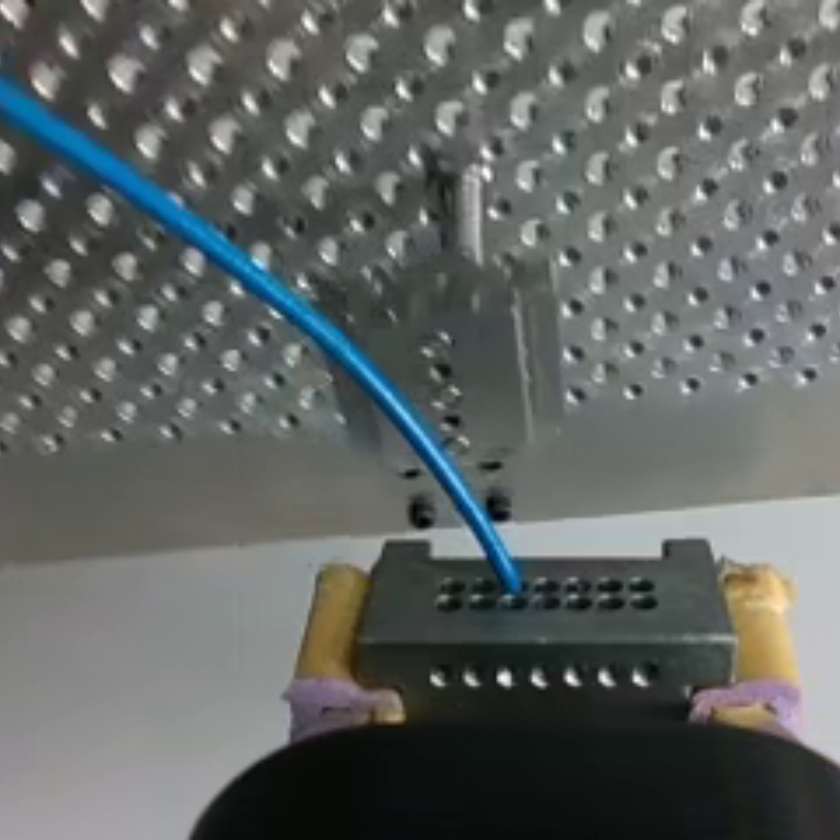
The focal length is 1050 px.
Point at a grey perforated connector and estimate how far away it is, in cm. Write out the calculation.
Position in the image: (526, 673)
Edge pixels: (351, 630), (733, 630)
Size in the image = 733 − 351 = 382 px
Physical size ≈ 4.1 cm
Depth = focal length × physical size / size in the image = 1050 × 4.1 / 382 = 11.3 cm
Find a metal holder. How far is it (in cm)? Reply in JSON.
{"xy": [467, 358], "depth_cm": 34.6}
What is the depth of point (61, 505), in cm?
38.9
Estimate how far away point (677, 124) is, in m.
0.29
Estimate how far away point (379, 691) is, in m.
0.11
